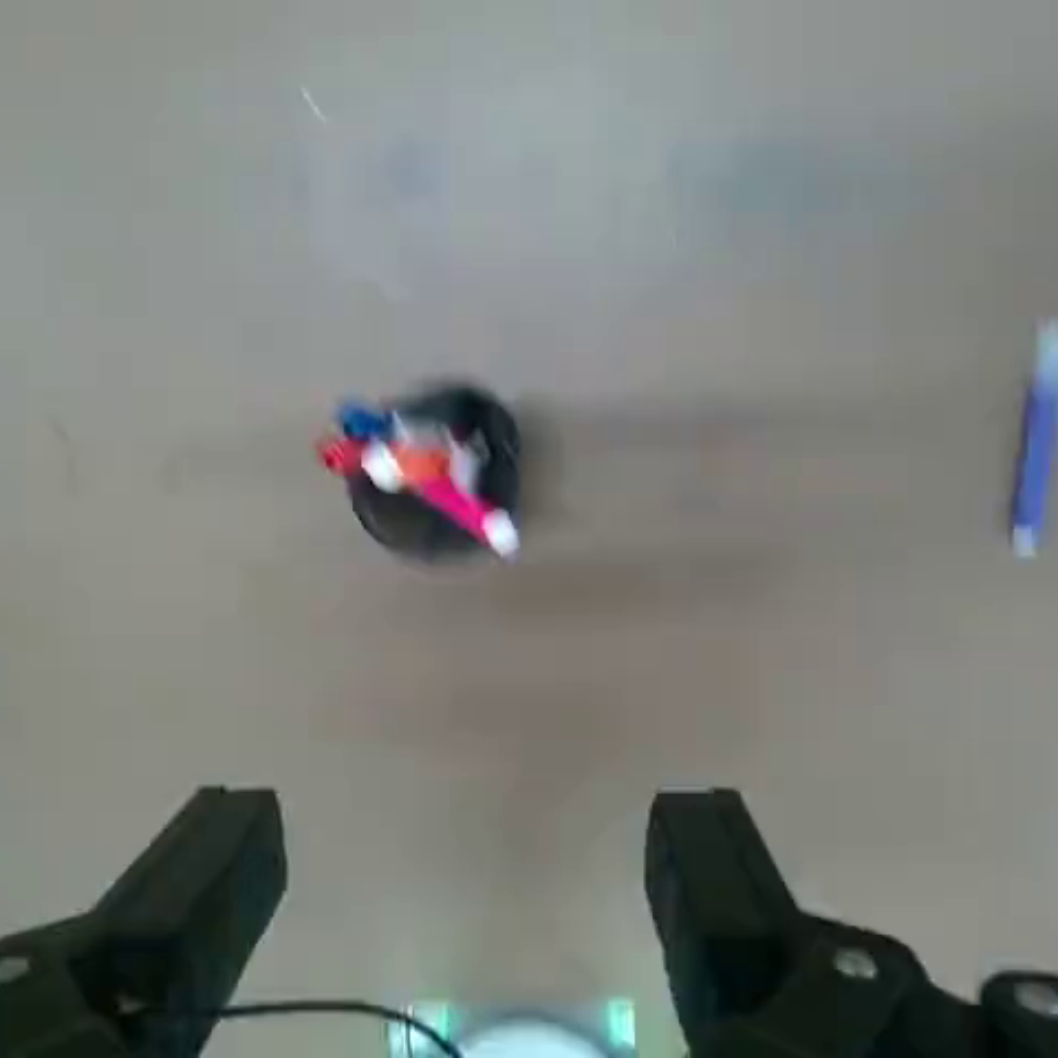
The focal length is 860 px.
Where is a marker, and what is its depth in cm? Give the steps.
Location: (1034, 435)
Edges: (1024, 557), (1055, 321)
Span in pixels = sqrt((1055 - 1024)^2 + (557 - 321)^2) = 238 px
Real span ≈ 14.7 cm
Depth = focal length * real span / span in pixels = 860 * 14.7 / 238 = 53.1 cm
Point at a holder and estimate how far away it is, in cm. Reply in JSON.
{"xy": [437, 470], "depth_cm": 43.6}
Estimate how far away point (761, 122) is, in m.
0.475
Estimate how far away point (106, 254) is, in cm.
50.8
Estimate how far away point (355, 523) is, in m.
0.552
